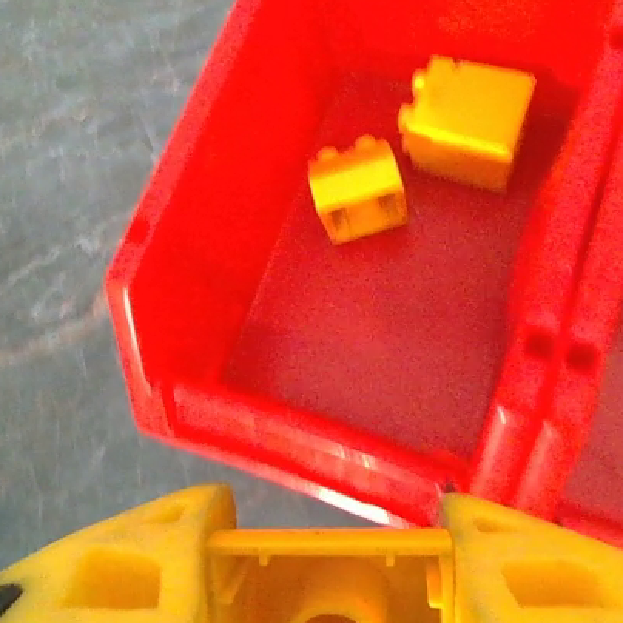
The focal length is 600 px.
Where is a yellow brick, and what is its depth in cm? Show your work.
Pixel: (463, 122)
Endpoints: (445, 176), (477, 63)
Span in the image = √((477 - 445)² + (176 - 63)²) = 117 px
Physical span ≈ 4.2 cm
Distance = focal length × physical span / span in the image = 600 × 4.2 / 117 = 21.5 cm
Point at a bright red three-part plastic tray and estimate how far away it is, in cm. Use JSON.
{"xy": [469, 347], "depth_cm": 22.1}
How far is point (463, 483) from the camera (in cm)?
16.3
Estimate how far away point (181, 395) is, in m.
0.191
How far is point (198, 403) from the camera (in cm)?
18.9
